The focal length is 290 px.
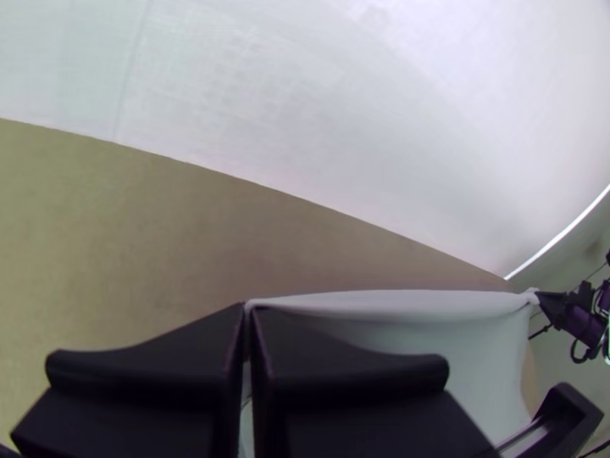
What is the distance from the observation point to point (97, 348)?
0.12 m

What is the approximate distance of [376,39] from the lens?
0.21 m

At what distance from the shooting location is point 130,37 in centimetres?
15.5

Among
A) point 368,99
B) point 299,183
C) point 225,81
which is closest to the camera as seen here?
point 225,81

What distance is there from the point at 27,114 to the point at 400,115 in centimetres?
36.9

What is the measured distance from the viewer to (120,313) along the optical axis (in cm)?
14.3

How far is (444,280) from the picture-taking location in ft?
1.38

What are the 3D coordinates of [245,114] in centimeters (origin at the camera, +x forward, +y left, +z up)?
(24.4, 5.0, 10.3)

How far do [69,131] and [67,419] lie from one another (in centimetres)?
26.3

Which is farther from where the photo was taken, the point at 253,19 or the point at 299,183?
the point at 299,183

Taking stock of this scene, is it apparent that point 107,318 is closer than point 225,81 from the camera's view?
Yes

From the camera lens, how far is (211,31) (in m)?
0.17

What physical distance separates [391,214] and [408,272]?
0.09 meters

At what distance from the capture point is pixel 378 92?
25.3 cm

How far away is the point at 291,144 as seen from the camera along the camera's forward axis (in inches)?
11.21

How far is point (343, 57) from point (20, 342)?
0.31m

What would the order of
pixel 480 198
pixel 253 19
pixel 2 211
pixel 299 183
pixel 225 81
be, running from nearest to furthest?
pixel 2 211 < pixel 253 19 < pixel 225 81 < pixel 299 183 < pixel 480 198

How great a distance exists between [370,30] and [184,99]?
0.17 metres

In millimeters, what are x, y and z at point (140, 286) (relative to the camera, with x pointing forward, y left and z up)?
(160, 102, -36)

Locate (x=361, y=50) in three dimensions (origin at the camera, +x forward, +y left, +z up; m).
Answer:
(0.215, -0.055, 0.151)

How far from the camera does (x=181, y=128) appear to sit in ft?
0.78

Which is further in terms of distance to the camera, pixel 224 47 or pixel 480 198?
pixel 480 198

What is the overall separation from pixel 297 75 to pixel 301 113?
0.04 metres
